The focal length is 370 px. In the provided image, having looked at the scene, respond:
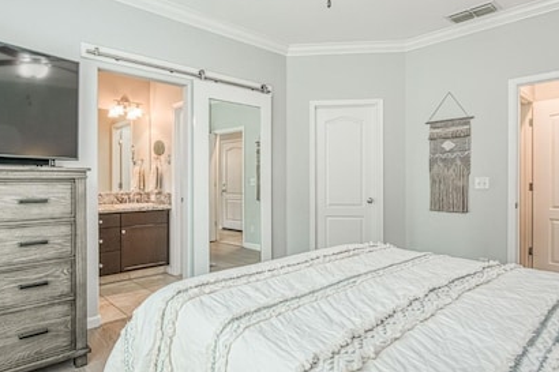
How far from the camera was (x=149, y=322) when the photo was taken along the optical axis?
129 centimetres

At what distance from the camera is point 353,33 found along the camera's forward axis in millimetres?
3994

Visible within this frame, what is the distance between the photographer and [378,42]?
13.9 ft

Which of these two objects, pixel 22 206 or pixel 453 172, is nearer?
pixel 22 206

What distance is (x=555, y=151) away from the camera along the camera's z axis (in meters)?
4.57

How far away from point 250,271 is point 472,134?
3123 millimetres

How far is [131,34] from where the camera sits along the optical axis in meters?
2.93

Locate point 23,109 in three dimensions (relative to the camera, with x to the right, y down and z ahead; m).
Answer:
(-1.63, -0.48, 2.12)

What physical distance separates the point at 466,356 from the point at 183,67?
3.07 metres

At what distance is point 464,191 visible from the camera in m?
3.96

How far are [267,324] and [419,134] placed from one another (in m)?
3.61

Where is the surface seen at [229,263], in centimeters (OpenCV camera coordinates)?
(-55, 82, 383)

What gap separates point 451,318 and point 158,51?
2939 mm

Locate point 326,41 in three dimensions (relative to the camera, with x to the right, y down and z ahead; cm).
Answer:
(49, -162, 419)

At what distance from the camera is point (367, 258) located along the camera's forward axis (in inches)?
85.4

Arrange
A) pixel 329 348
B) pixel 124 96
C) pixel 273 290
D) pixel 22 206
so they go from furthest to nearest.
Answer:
pixel 124 96 > pixel 22 206 > pixel 273 290 > pixel 329 348

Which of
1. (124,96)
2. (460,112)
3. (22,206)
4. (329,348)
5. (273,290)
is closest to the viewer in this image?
(329,348)

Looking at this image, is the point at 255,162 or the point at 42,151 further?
the point at 255,162

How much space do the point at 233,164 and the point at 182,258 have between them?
1.32 metres

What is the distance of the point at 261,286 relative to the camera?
5.03ft

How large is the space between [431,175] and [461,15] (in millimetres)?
1570

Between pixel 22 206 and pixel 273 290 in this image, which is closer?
pixel 273 290

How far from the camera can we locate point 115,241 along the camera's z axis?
416 cm
